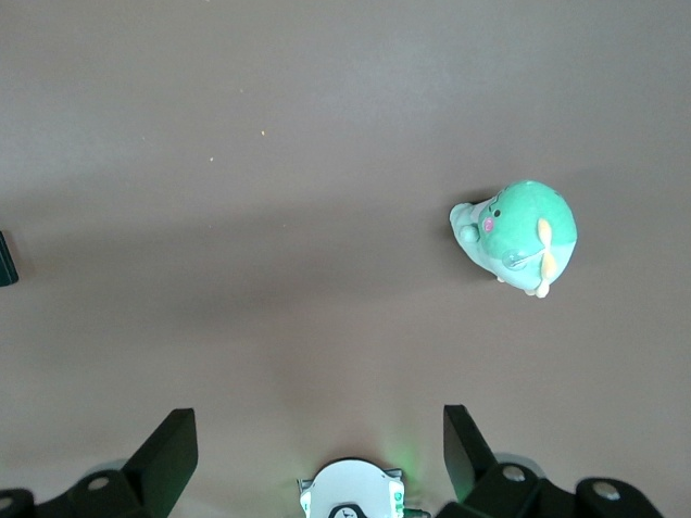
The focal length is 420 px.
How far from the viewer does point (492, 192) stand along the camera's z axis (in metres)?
0.599

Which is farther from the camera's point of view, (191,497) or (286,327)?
(191,497)

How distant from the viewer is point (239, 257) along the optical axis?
0.634 metres

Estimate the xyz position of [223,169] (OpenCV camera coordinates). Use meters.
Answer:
(-0.174, -0.127, 0.598)

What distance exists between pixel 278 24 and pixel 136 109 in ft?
0.742

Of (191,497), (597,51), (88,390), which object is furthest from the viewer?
(191,497)

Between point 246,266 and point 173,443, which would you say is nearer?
point 173,443

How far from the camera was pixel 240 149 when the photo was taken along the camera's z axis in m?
0.590

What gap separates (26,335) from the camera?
67.7 centimetres

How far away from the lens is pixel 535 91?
22.07 inches

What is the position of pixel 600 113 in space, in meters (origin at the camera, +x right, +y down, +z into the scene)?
(0.347, -0.198, 0.566)

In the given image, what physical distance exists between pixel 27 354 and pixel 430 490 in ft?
2.386

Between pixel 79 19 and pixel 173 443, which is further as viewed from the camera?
pixel 79 19

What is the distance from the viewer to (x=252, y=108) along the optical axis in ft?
1.883

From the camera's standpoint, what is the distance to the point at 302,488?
748 mm

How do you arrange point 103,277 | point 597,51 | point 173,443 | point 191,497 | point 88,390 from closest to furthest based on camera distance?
point 173,443, point 597,51, point 103,277, point 88,390, point 191,497

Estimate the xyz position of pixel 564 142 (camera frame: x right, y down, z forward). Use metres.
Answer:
(0.304, -0.161, 0.578)

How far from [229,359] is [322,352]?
15.1 cm

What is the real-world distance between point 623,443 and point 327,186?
2.195 ft

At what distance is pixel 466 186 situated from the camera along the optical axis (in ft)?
1.960

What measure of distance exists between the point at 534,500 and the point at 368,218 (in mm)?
531

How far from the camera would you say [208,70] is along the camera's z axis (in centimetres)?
56.2

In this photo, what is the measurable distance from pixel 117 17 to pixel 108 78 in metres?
0.077
